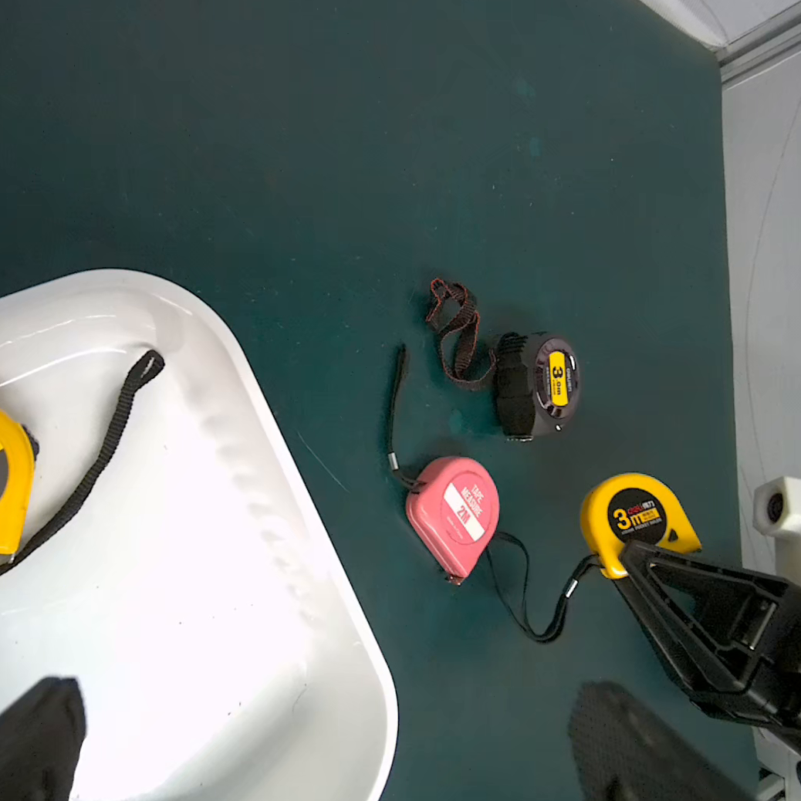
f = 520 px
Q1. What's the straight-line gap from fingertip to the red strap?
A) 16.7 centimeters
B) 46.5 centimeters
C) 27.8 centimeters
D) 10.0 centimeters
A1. C) 27.8 centimeters

